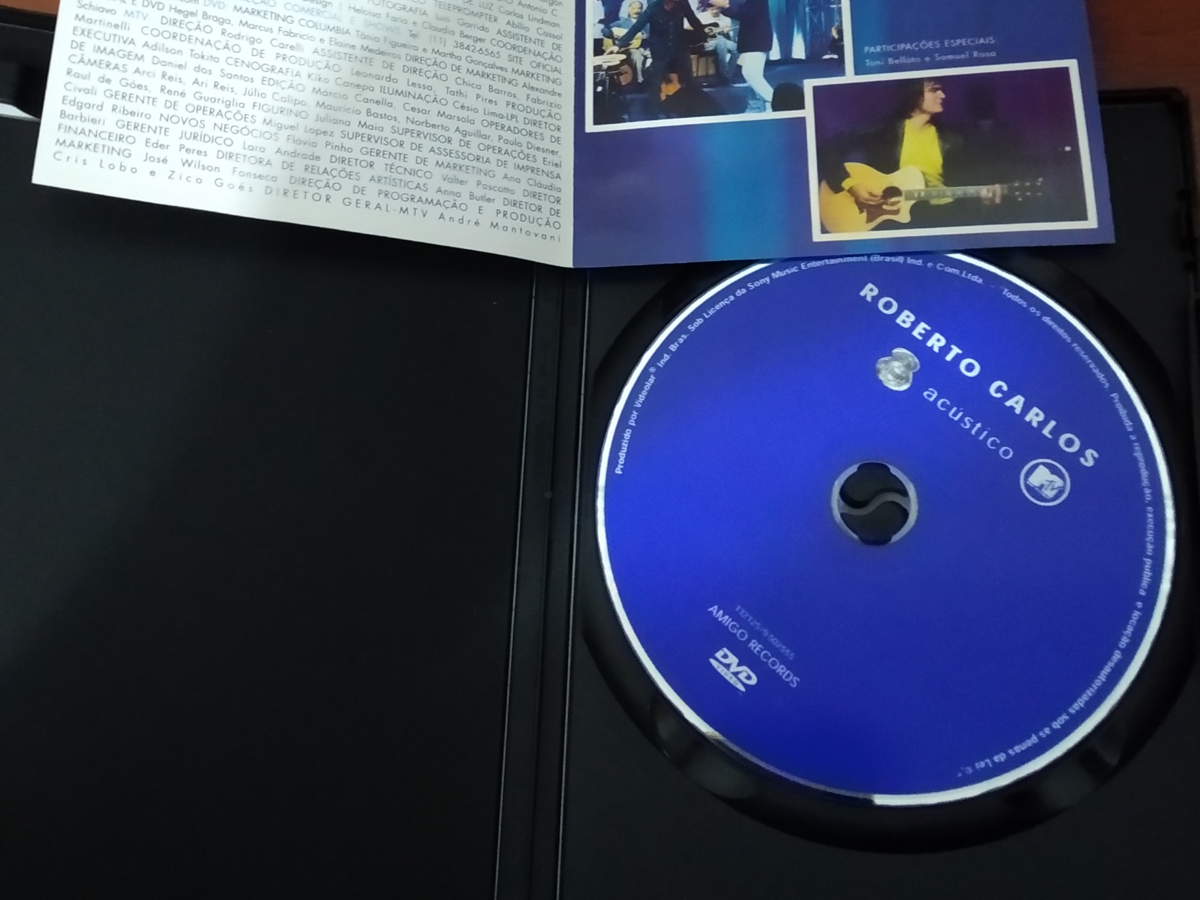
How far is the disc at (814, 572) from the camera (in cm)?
30.5
